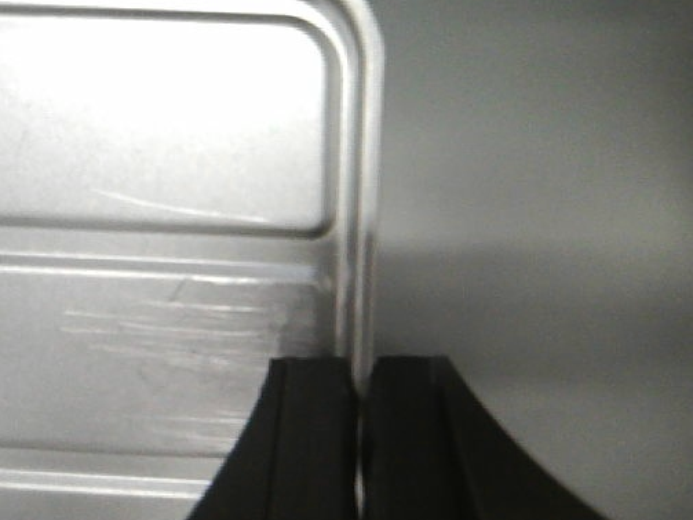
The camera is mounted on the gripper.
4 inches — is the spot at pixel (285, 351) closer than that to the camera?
No.
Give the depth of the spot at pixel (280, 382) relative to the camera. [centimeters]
It's about 10.4 centimeters away.
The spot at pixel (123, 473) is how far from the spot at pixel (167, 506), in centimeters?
I'd say 1.1 centimeters.
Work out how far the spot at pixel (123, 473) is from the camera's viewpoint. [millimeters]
Looks like 145 millimeters.
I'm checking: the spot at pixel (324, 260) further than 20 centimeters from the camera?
No.
